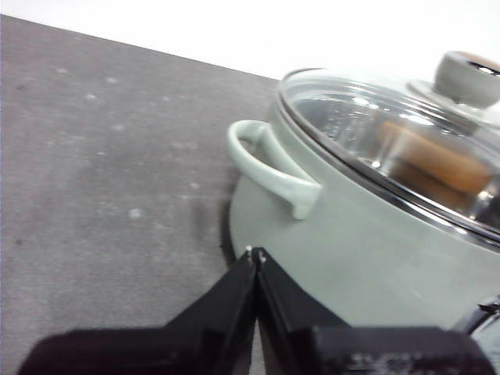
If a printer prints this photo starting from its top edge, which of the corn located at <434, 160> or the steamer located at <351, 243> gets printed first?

The corn.

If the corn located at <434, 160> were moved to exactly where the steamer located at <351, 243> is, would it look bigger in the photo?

Yes.

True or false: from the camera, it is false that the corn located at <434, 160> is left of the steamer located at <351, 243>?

True.

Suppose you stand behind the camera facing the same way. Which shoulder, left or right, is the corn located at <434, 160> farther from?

Left.

